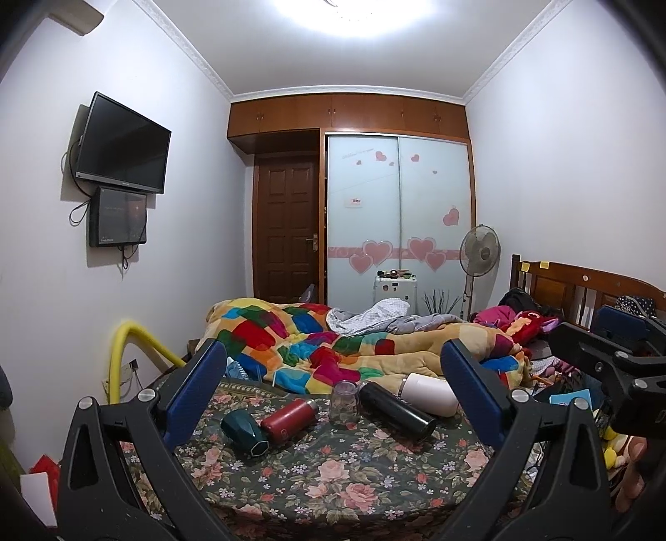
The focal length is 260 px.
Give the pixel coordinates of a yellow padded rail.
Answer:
[116,357]

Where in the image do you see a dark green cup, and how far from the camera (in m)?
[244, 431], 0.385 m

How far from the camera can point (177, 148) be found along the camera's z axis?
4.918ft

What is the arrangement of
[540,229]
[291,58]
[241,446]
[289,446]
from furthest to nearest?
[291,58], [540,229], [289,446], [241,446]

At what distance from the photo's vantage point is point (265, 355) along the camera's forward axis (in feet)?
2.906

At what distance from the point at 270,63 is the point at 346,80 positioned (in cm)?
78.7

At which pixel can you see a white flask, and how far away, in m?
[429,393], 0.480 m

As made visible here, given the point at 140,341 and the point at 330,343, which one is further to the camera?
the point at 140,341

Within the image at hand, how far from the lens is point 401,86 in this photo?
82.35 inches

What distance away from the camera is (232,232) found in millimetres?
2701

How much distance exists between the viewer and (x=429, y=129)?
221.5cm

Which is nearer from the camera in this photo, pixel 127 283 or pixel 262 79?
pixel 127 283

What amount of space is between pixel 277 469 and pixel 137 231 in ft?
4.516

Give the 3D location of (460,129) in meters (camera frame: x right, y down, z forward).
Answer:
(1.348, -1.476, 2.196)

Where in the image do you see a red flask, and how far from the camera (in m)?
(289, 419), 0.441 m

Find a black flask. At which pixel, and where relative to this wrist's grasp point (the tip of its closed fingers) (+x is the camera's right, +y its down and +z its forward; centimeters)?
(396, 410), offset (12.8, 25.7, 32.5)

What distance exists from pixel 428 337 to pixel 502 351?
1.056 feet

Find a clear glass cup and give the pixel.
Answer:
[344,402]

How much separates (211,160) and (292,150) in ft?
3.708

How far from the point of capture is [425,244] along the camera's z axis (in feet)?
7.791

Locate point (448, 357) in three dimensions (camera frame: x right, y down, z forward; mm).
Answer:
(51, 40, 101)

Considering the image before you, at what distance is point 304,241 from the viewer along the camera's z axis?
304.4 centimetres

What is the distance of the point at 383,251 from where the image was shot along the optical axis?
7.935 feet
